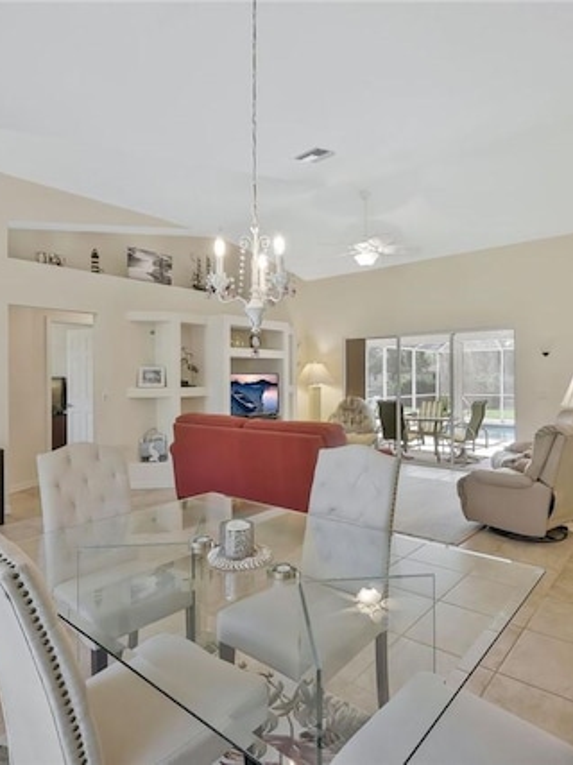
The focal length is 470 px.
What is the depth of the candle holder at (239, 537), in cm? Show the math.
Edge pixels: (237, 518), (237, 560)
Actual size: about 18.4 cm
Apparent size = 560 - 518 = 42 px
Depth = focal length * actual size / apparent size = 470 * 18.4 / 42 = 205.9 cm
